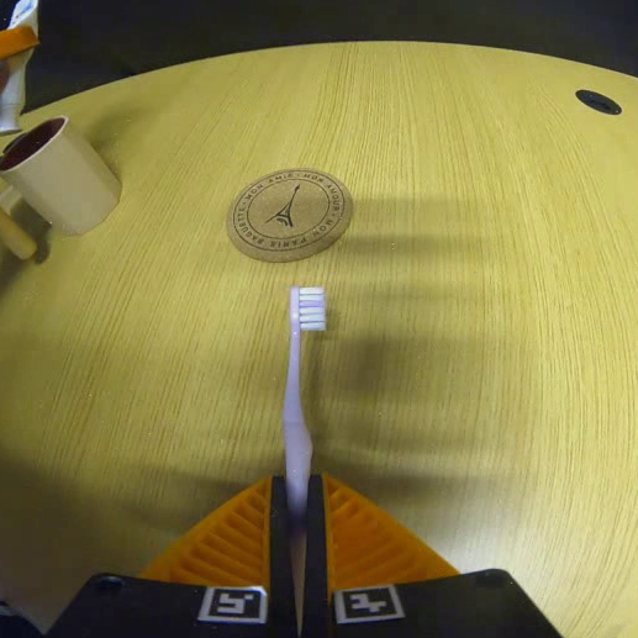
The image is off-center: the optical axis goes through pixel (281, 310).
How many m is the cup from the camera along each axis? The axes are x right, y down, z forward; give signed x, y, z. (-0.188, -0.134, 0.265)
